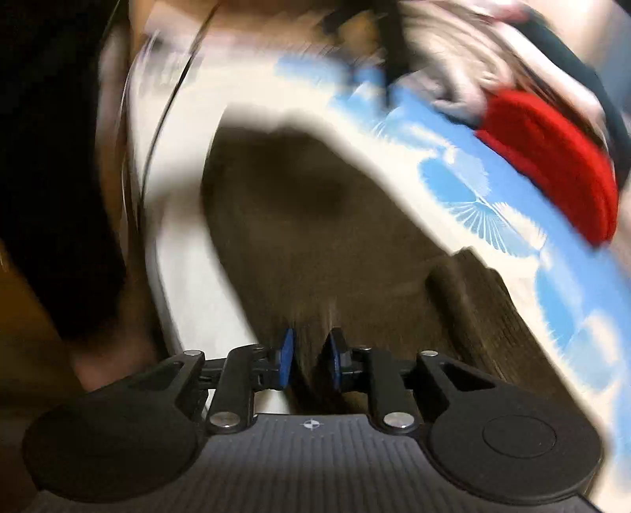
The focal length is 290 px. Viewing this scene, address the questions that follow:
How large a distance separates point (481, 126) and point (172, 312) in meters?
1.08

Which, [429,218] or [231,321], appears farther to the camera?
[429,218]

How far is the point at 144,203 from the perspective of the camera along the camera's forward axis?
299 millimetres

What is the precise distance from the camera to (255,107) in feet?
1.76

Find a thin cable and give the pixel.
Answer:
(157, 130)

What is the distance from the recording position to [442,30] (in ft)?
2.60

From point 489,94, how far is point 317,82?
0.62 m

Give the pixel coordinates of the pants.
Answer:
(315,236)

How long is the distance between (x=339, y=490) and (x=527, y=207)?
0.83 meters

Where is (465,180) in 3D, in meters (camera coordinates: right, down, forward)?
(0.335, -0.192, 0.573)

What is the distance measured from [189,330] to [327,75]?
96.0 cm

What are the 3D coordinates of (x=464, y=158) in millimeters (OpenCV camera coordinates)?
(398, -287, 670)

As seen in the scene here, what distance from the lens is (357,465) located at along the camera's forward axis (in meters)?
0.04

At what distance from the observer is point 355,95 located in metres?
0.77

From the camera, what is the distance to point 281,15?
0.82 meters

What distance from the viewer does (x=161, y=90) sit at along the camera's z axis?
1.743ft

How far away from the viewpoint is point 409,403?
64 mm

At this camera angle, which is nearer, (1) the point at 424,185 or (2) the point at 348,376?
(2) the point at 348,376

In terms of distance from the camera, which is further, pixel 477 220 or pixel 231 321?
pixel 477 220
